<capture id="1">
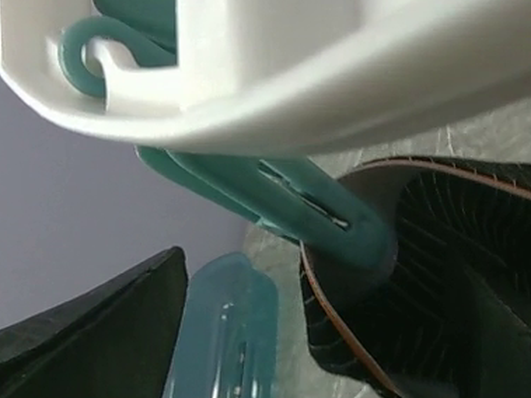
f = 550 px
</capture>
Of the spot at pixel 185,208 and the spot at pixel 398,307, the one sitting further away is the spot at pixel 185,208.
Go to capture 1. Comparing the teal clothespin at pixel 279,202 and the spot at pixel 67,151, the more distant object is the spot at pixel 67,151.
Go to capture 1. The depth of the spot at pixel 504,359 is 9.0 centimetres.
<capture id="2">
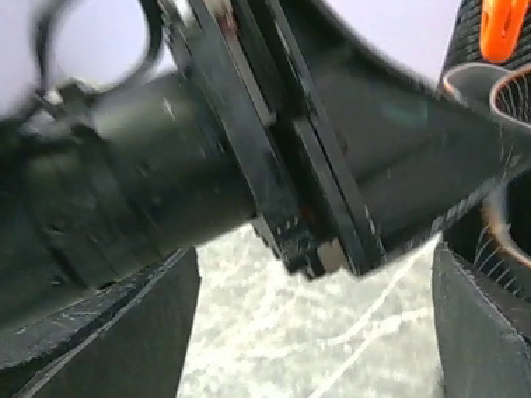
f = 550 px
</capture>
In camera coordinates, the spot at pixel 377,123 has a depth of 16.0 centimetres.
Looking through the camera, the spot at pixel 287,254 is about 15.5 centimetres away.
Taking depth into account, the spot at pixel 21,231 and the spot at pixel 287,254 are 7.0 centimetres apart.
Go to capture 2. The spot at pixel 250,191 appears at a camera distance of 15.7 centimetres.
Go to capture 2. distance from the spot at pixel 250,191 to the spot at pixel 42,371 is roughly 8.8 centimetres
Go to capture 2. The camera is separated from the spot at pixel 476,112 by 17.1 centimetres.
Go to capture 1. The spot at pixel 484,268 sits 13.4 centimetres from the camera.
